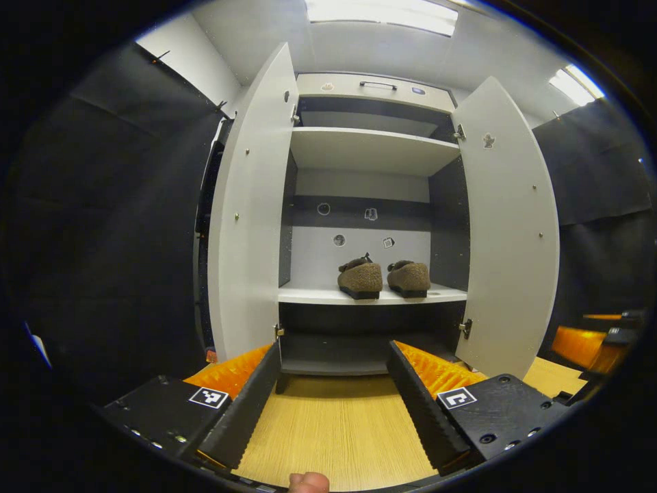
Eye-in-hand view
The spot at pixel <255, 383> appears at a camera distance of 9.2 centimetres.
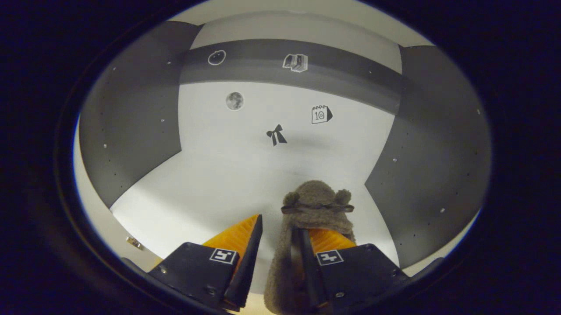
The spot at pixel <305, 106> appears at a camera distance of 23.7 centimetres.
